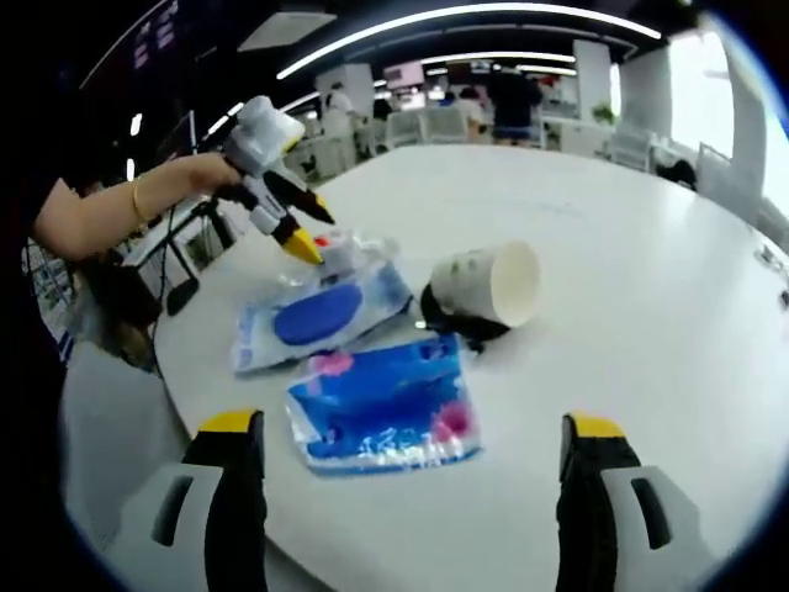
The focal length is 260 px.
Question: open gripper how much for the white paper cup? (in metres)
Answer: 0.051

